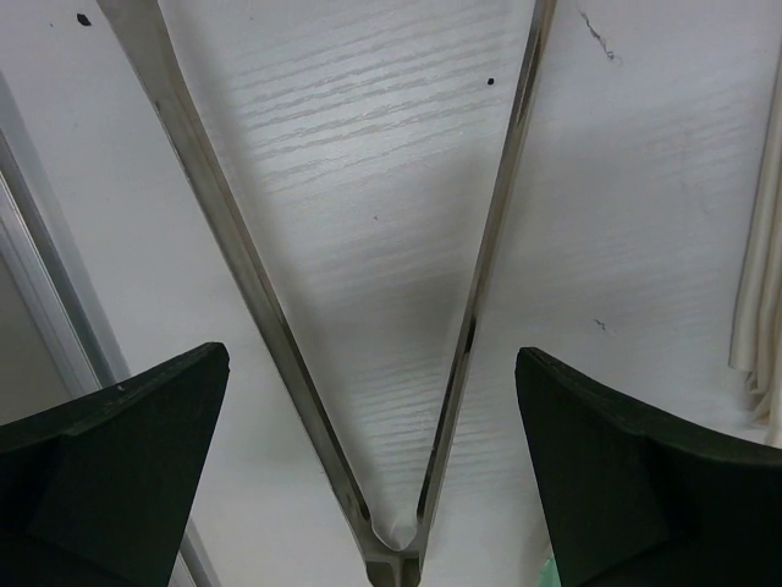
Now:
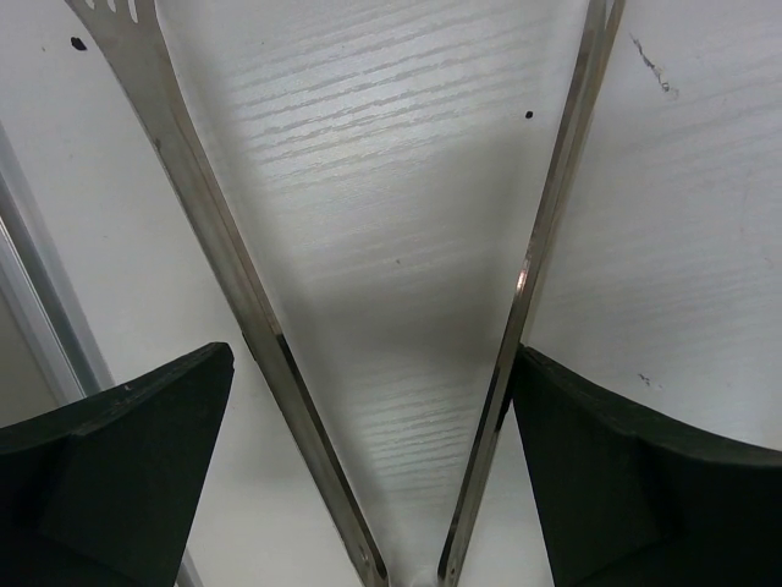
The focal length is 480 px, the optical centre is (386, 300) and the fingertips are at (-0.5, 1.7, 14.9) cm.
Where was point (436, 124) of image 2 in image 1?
[408, 91]
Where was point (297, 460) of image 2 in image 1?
[303, 440]
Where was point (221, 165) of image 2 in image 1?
[216, 133]
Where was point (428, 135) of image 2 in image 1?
[401, 101]
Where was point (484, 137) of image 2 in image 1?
[451, 103]
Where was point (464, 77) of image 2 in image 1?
[433, 48]
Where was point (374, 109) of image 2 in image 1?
[352, 78]
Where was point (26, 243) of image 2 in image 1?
[39, 228]
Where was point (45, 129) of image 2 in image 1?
[54, 100]
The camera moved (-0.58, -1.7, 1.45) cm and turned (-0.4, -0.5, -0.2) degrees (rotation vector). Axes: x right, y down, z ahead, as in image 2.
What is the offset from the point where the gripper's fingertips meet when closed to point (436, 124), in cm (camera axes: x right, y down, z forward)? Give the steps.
Same point in image 1: (408, 91)
Lens distortion: small
With the camera's turn undone = (408, 91) rotated by (0.4, 0.5, 0.2) degrees = (413, 87)
Disparity in y = 87 - 124 = -37 px
Pixels from centre = 87 - 300 = -213 px
Depth = (focal length * move down - pixels from centre * move ahead) / disparity = (480 * (-1.7) - (-213) * 1.45) / (-37) = (-816 - (-308.85)) / (-37) = -507.15 / (-37) = 13.7 cm
Right of the camera = (x - centre x) * depth / focal length = (436 - 386) * 13.7 / 480 = 1.4 cm
Down from the camera = (y - centre y) * depth / focal length = (124 - 300) * 13.7 / 480 = -5.0 cm
From the fingertips = (right, down, depth) - fingertips = (1.4, -5.0, 13.7) - (-0.5, 1.7, 14.9) = (1.9, -6.7, -1.2) cm
Would closing now pinch that exact spot? no
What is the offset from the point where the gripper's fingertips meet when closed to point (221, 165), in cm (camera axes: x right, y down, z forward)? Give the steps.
Same point in image 1: (216, 133)
Lens distortion: small
With the camera's turn undone = (216, 133) rotated by (0.4, 0.5, 0.2) degrees = (221, 129)
Disparity in y = 129 - 165 = -36 px
Pixels from centre = 129 - 300 = -171 px
Depth = (focal length * move down - pixels from centre * move ahead) / disparity = (480 * (-1.7) - (-171) * 1.45) / (-36) = (-816 - (-247.95)) / (-36) = -568.05 / (-36) = 15.8 cm
Right of the camera = (x - centre x) * depth / focal length = (221 - 386) * 15.8 / 480 = -5.4 cm
Down from the camera = (y - centre y) * depth / focal length = (165 - 300) * 15.8 / 480 = -4.4 cm
From the fingertips = (right, down, depth) - fingertips = (-5.4, -4.4, 15.8) - (-0.5, 1.7, 14.9) = (-4.9, -6.1, 0.9) cm
Would closing now pinch that exact spot? no
